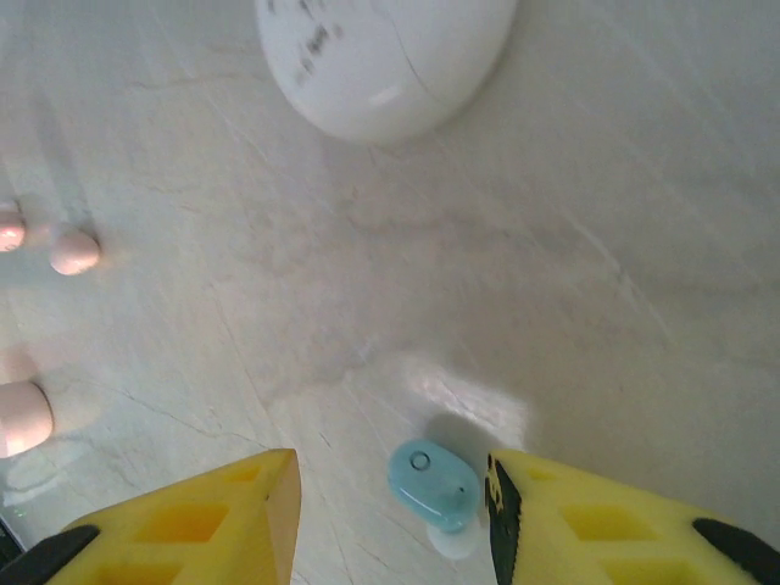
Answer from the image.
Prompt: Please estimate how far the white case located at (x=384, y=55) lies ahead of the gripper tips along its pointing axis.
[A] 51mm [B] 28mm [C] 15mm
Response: [C]

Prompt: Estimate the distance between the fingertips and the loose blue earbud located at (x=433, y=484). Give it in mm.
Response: 13mm

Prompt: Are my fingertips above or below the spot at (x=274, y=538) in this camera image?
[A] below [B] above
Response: [B]

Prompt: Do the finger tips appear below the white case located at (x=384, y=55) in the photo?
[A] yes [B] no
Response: [A]

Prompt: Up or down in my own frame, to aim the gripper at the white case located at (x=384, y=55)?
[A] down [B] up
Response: [B]

